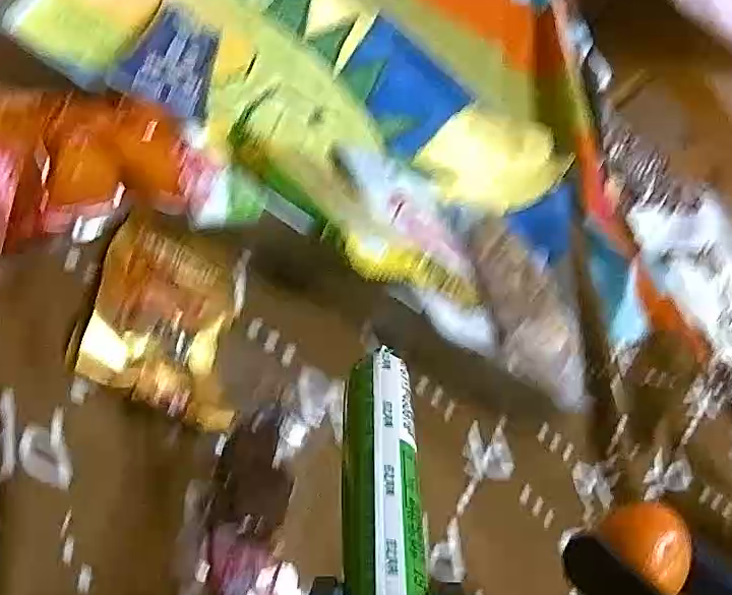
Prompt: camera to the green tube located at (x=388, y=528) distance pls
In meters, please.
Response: 0.14

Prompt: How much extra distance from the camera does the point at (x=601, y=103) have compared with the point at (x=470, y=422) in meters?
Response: 0.36

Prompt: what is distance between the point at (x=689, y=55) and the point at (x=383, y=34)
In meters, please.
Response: 0.52

